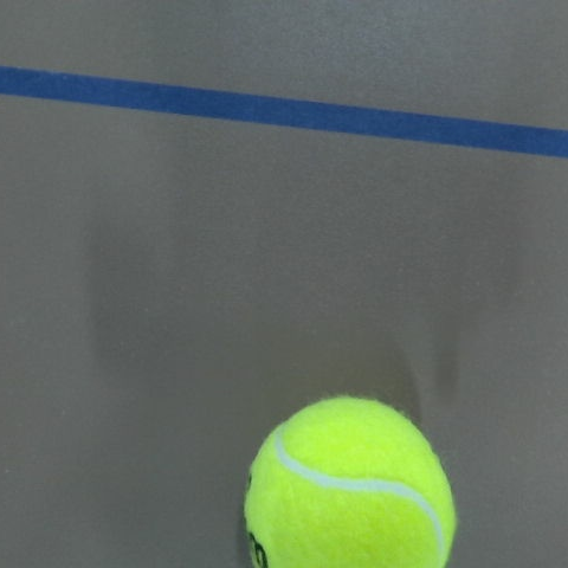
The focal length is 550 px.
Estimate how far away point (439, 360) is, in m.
0.214
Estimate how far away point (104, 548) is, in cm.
21.6
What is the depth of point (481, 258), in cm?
21.1
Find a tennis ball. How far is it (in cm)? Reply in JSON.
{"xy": [349, 491], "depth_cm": 15.4}
